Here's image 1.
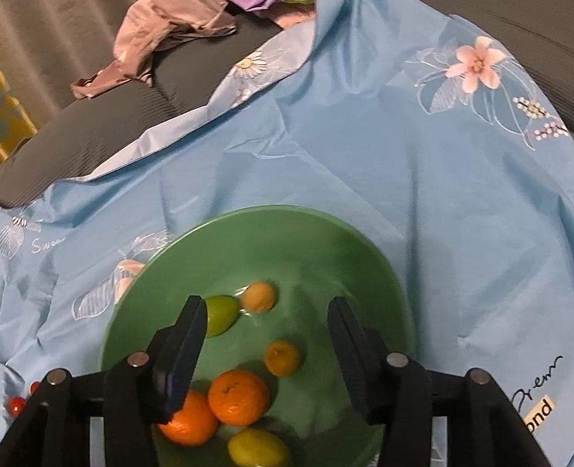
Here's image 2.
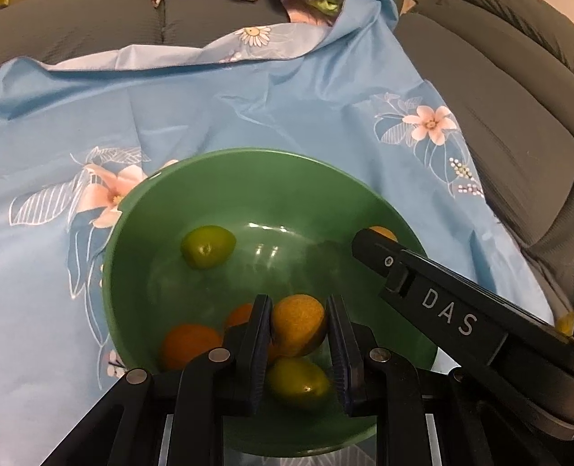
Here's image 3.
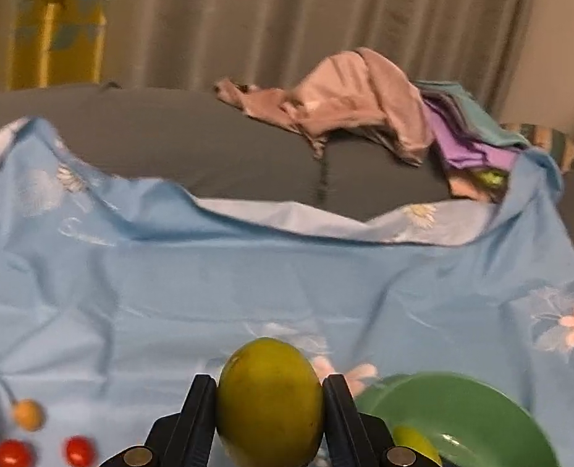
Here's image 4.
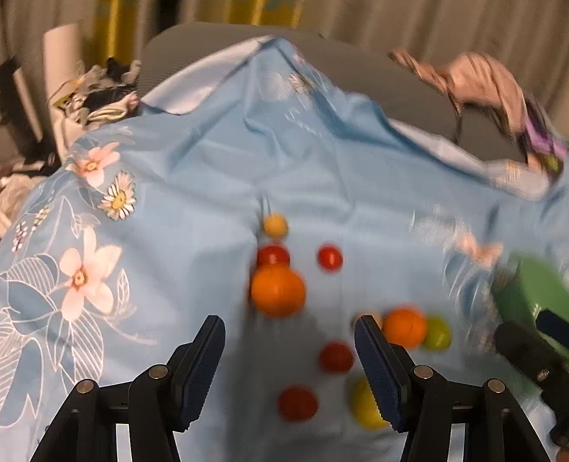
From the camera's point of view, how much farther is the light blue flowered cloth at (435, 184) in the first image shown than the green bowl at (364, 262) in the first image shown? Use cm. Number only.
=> 9.4
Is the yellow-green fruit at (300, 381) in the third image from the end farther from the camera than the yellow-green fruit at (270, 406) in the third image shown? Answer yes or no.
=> yes
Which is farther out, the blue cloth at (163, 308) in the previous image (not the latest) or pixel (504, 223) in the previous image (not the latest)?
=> pixel (504, 223) in the previous image (not the latest)
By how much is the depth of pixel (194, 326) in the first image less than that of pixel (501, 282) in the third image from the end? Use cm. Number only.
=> 22.1
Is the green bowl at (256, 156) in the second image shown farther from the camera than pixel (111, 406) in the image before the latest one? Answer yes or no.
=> no
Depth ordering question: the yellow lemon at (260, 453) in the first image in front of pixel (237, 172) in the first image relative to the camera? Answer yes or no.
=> yes
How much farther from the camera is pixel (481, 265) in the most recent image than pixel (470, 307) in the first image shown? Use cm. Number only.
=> 7.7
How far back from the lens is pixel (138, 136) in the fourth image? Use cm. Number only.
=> 37.2
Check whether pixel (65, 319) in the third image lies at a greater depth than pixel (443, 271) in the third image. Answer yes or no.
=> no
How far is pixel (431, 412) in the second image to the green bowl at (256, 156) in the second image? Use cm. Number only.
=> 19.4
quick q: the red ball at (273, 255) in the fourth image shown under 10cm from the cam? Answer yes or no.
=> no
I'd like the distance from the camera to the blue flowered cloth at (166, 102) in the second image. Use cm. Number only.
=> 34.9
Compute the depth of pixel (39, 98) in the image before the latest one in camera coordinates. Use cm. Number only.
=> 49.9
